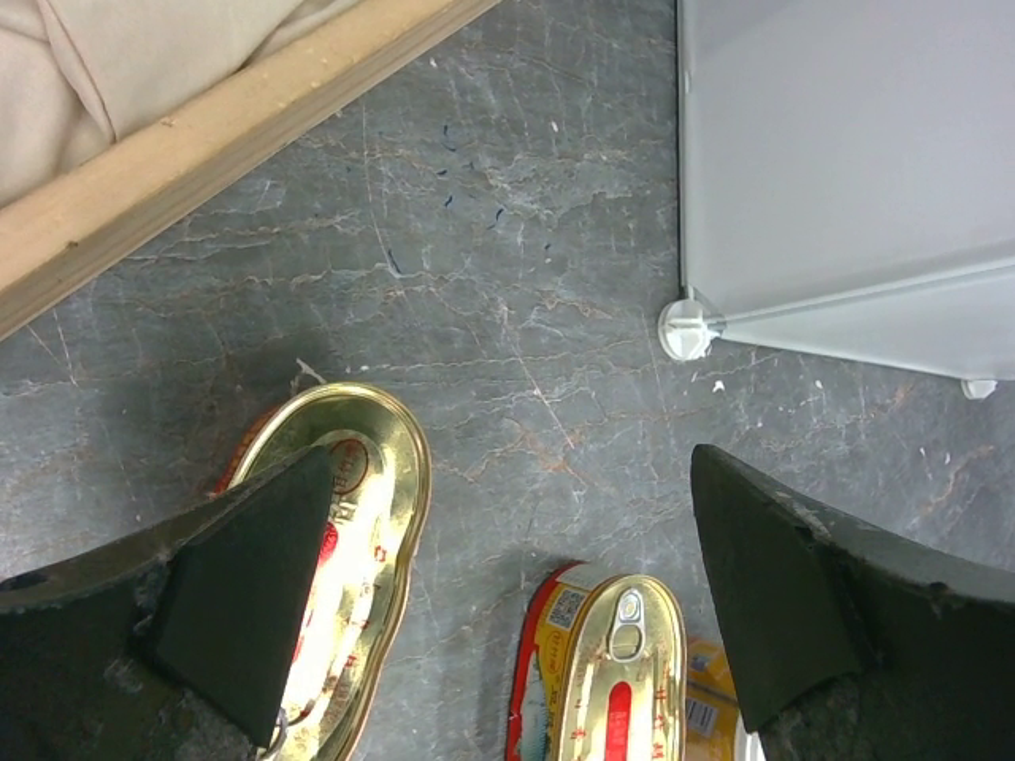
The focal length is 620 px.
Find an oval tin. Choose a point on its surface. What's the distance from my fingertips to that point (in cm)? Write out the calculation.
Where the fingertips would meet: at (507, 459), depth ≈ 14.9 cm
Oval tin: at (600, 669), depth ≈ 27.0 cm
Forward = object depth − fingertip depth = 27.0 − 14.9 = 12.1 cm
Right of the fingertips ≈ 3.9 cm
Down from the fingertips ≈ 10.8 cm
Distance = √(forward² + right² + down²) = √(12.1² + 3.9² + 10.8²) = 16.7 cm
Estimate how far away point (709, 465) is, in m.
0.13
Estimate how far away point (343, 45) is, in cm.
21.5
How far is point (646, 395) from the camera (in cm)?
35.3
